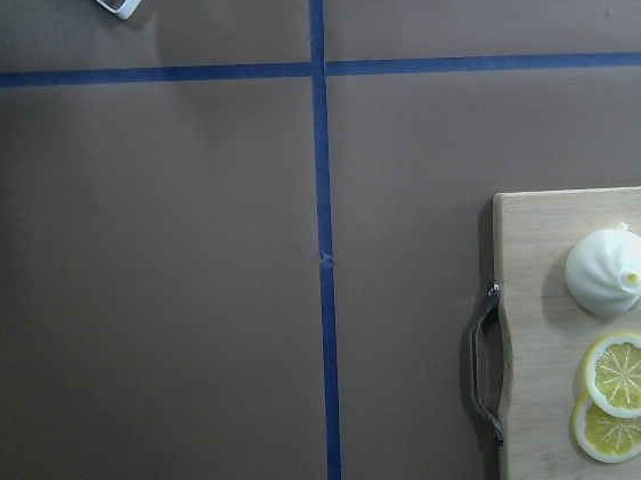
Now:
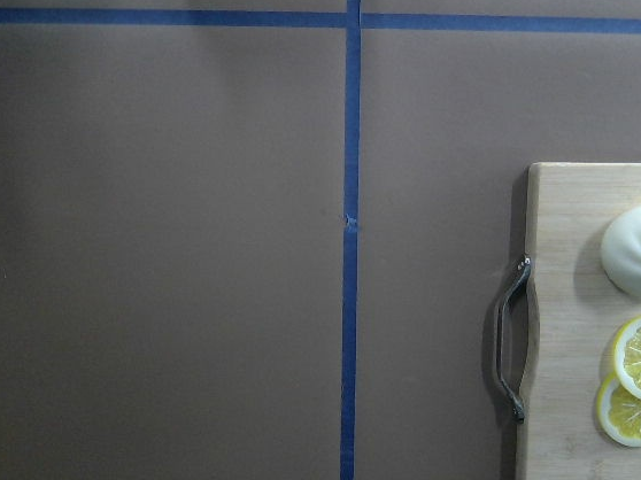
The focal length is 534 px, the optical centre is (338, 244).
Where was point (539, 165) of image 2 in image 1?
[501, 196]
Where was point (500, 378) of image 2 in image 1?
[478, 402]
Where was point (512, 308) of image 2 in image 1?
[486, 333]
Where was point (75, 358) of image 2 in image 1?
[67, 403]
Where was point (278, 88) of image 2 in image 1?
[250, 136]
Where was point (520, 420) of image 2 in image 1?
[500, 442]
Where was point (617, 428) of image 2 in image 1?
[594, 446]
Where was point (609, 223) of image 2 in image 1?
[571, 247]
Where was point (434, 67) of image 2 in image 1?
[397, 108]
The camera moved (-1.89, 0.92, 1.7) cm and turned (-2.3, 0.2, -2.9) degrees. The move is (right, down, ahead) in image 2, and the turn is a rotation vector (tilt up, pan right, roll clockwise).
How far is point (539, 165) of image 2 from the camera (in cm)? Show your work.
Match in image 1: (501, 196)
Lens distortion: small
With the camera's turn undone = (501, 196) rotated by (2.3, -0.2, 2.9) degrees = (502, 183)
Disparity in x = 502 - 539 = -37 px
Pixels from centre = 502 - 338 = 164 px
Depth = (focal length * move right - pixels from centre * move ahead) / disparity = (534 * (-1.89) - 164 * 1.7) / (-37) = (-1009.26 - 278.8) / (-37) = -1288.06 / (-37) = 34.8 cm
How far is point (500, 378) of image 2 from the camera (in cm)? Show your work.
Match in image 1: (478, 402)
Lens distortion: small
With the camera's turn undone = (478, 402) rotated by (2.3, -0.2, 2.9) degrees = (467, 386)
Disparity in x = 467 - 500 = -33 px
Pixels from centre = 467 - 338 = 129 px
Depth = (focal length * move right - pixels from centre * move ahead) / disparity = (534 * (-1.89) - 129 * 1.7) / (-33) = (-1009.26 - 219.3) / (-33) = -1228.56 / (-33) = 37.2 cm
